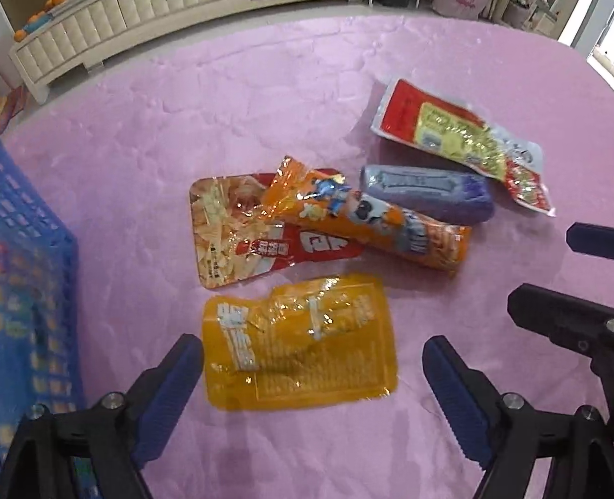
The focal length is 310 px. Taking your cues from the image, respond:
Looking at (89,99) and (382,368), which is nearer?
(382,368)

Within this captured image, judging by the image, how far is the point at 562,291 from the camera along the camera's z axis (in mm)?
132

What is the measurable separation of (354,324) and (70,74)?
4.870 feet

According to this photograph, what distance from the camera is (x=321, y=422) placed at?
112 mm

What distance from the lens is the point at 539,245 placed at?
0.143 metres

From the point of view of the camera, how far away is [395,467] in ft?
0.337

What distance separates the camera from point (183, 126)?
0.569 feet

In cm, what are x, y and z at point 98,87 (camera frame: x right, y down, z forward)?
(-18.4, -14.3, 19.9)

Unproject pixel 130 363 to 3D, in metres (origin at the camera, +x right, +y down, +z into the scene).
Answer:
(-0.082, 0.052, 0.119)

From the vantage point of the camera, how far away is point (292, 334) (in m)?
0.126

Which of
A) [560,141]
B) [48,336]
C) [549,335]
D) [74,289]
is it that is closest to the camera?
[549,335]

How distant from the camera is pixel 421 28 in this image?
0.235 metres

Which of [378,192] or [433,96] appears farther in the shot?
[433,96]

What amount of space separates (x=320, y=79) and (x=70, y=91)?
122.0 cm

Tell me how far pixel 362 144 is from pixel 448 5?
4.871 ft

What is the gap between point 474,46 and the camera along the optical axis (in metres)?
0.231

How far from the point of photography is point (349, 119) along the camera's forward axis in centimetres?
17.5

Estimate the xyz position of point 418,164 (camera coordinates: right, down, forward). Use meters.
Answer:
(0.063, -0.048, 0.163)

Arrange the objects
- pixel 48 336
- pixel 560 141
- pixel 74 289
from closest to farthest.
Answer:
pixel 48 336
pixel 74 289
pixel 560 141

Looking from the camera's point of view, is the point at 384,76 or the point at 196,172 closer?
the point at 196,172

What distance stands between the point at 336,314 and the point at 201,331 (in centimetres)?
5.9

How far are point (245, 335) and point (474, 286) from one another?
10.9 cm

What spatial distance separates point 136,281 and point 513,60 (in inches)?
15.20
